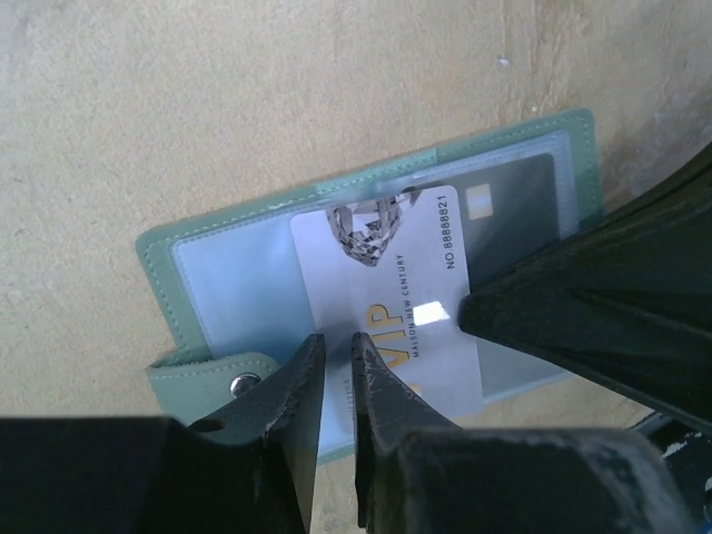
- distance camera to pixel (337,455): 0.171 m
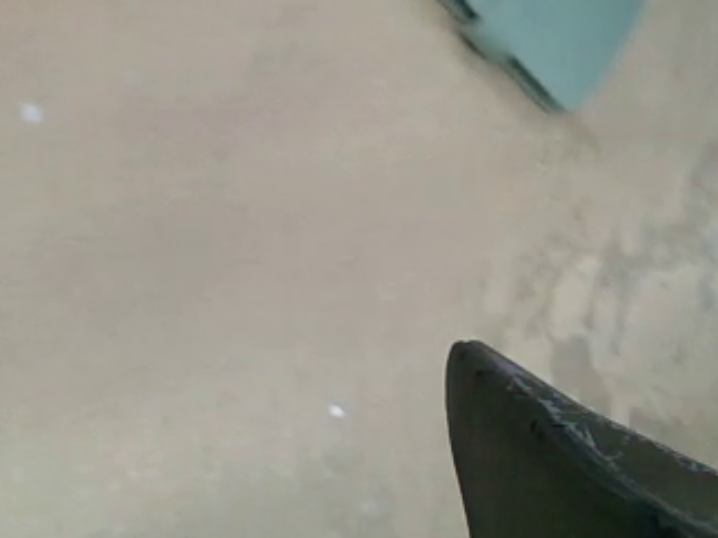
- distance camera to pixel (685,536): 0.074 m
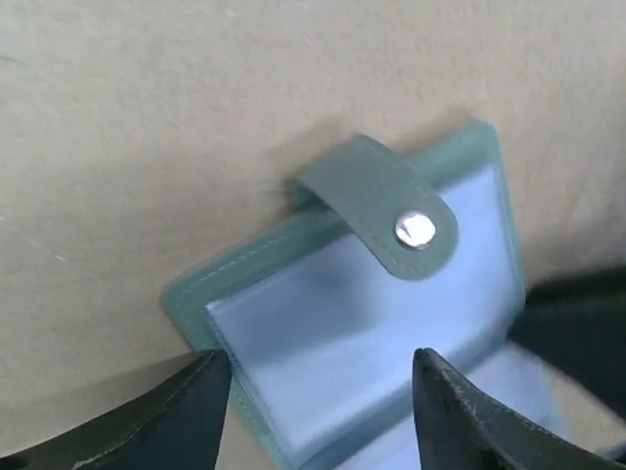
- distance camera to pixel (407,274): 0.128 m
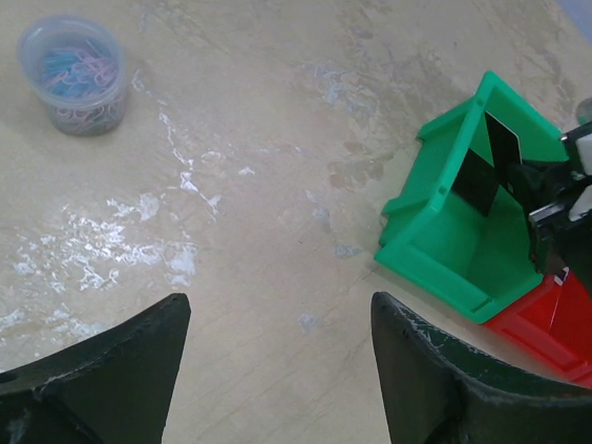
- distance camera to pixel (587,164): 0.190 m
